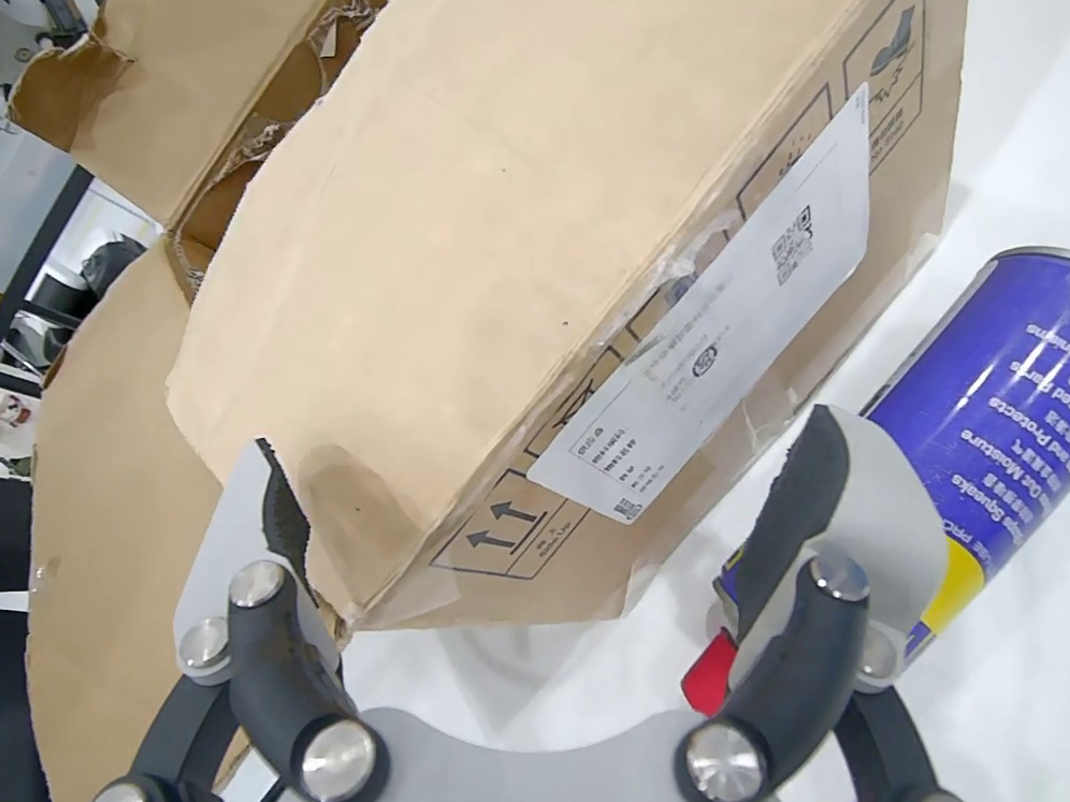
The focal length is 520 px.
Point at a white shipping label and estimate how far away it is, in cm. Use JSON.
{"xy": [694, 368], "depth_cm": 16.1}
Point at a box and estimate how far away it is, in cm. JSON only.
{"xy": [470, 250], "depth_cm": 13.8}
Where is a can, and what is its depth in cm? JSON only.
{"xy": [1047, 352], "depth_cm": 15.3}
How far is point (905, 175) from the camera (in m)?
0.17
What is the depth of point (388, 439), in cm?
14.1
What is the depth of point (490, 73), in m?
0.14
